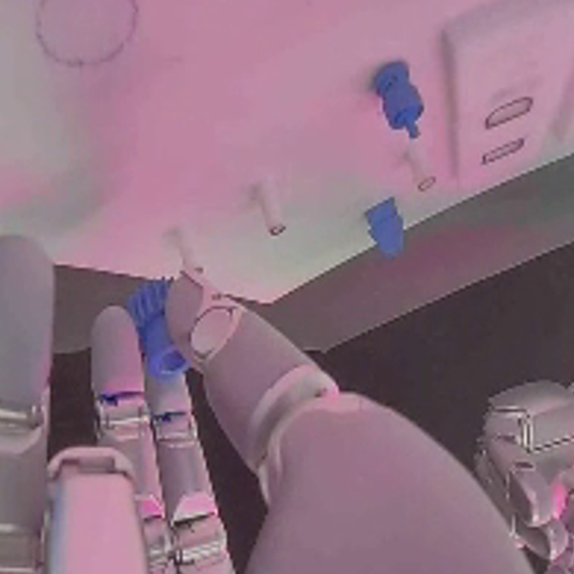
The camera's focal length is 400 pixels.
> What distance separates the surface at 92,298 from the surface at 292,234? [meters] Roughly is fine.
0.12
> Of the surface at 92,298 and the surface at 292,234, which one is farther from the camera?
surface at 292,234
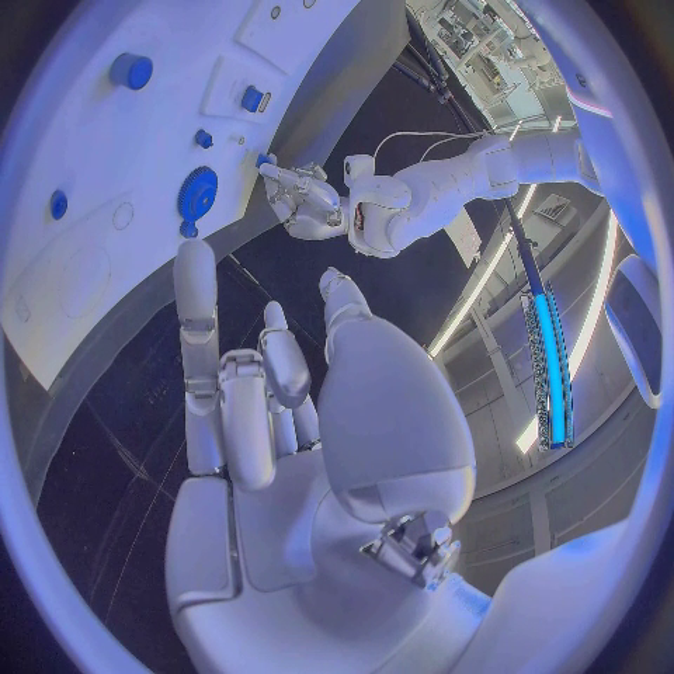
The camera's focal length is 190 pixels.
> What distance separates the surface at 249,306 from the surface at 494,361? [meters] Roughly is fine.
2.69
> Of the surface at 483,443 and the surface at 249,306, which one is farther from the camera?
surface at 483,443
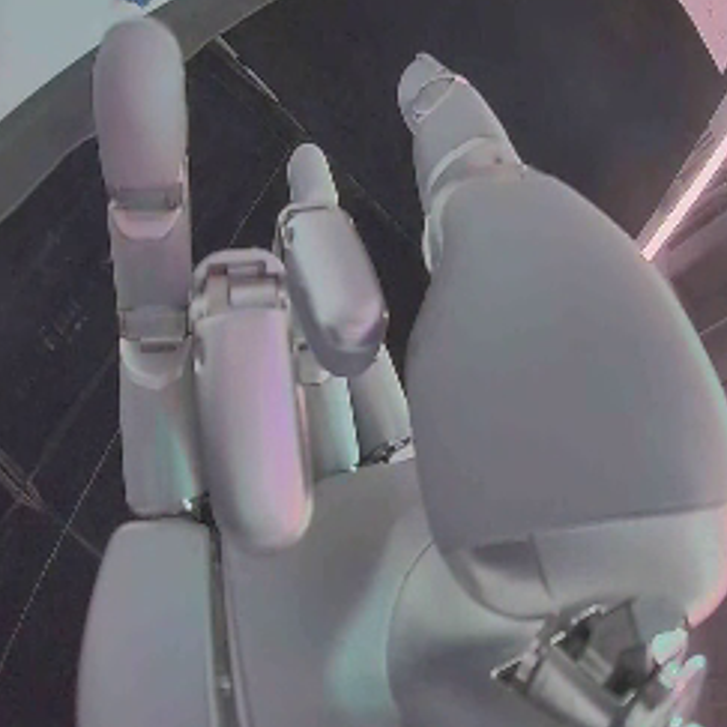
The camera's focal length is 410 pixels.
> What distance separates the surface at 605,40 from the surface at 578,94? [meters] Roughly is fine.
0.14
> Of the surface at 707,327 and the surface at 303,91, which one is farther from the camera?
surface at 707,327
